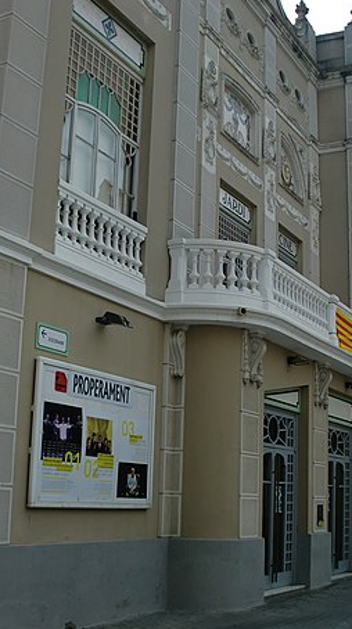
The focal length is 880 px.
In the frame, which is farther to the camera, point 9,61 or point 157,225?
point 157,225

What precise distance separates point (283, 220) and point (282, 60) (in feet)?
12.7

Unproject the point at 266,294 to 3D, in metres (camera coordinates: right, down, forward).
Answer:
(1.34, -0.30, 12.91)

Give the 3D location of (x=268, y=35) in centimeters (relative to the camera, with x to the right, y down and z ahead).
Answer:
(197, -599, 1861)

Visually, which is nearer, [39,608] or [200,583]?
[39,608]

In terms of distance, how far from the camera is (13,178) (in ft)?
32.1

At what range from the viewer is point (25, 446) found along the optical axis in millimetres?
9723

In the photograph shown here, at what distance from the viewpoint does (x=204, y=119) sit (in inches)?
602

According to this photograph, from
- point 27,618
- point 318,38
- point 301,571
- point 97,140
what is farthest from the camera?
point 318,38

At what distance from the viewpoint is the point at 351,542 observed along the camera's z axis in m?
18.5

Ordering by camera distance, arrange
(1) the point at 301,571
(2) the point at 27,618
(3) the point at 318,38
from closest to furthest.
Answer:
(2) the point at 27,618
(1) the point at 301,571
(3) the point at 318,38

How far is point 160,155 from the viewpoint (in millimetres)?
13095

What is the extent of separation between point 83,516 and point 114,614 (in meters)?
1.36

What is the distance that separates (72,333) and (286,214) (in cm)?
919

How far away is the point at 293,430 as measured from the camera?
15.5m

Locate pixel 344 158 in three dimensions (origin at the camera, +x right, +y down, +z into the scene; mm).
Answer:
(4191, -3880, 21659)

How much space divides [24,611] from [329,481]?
9.37 metres

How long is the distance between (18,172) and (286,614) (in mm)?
7062

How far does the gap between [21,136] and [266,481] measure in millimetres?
7346

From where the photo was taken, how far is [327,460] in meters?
16.4

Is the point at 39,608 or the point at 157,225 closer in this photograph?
the point at 39,608

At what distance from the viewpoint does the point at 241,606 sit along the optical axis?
1218cm

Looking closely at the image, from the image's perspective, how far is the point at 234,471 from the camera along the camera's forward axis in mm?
12328
